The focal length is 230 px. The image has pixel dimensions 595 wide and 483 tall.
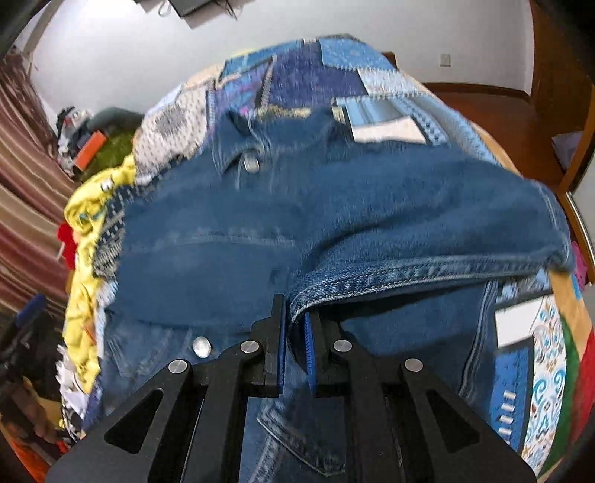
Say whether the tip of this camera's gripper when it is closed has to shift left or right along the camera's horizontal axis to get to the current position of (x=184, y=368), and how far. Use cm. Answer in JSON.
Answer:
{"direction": "left", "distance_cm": 3.6}

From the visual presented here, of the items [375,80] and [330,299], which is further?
[375,80]

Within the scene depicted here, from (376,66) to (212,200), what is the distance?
510mm

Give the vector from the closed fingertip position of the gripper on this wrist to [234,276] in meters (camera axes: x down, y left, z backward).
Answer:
(-0.011, 0.048, -0.059)

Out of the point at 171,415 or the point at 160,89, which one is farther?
the point at 160,89

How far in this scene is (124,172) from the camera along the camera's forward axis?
0.48 m

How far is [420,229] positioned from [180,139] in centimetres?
57.4

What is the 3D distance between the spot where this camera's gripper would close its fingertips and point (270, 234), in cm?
8.8

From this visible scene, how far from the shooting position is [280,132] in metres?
0.26

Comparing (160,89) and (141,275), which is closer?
(141,275)

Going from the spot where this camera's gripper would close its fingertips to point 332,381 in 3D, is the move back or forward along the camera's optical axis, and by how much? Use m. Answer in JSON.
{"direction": "back", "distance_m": 0.066}

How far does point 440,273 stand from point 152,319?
0.817ft

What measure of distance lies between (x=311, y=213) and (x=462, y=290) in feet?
0.41

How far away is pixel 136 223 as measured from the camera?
30.7 cm

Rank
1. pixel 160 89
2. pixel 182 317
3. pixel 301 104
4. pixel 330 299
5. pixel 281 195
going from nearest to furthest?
pixel 330 299
pixel 182 317
pixel 281 195
pixel 301 104
pixel 160 89

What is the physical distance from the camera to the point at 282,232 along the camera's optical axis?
200 millimetres

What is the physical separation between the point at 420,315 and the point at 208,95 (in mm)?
639

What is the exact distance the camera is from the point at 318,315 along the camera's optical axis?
0.317 ft

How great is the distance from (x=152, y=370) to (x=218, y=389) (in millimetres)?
166

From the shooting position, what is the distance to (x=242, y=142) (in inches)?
10.08

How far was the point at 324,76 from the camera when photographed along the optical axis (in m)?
0.39

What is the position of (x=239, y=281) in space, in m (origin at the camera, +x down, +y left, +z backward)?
(0.029, 0.041, -0.184)

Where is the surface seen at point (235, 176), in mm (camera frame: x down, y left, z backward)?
(-78, 62, -245)

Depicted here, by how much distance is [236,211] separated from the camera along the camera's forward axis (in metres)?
0.22

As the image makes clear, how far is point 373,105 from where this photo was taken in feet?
1.03

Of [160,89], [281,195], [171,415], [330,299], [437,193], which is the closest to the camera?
[171,415]

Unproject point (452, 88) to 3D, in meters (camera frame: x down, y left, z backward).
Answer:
(-1.065, -1.096, -0.977)
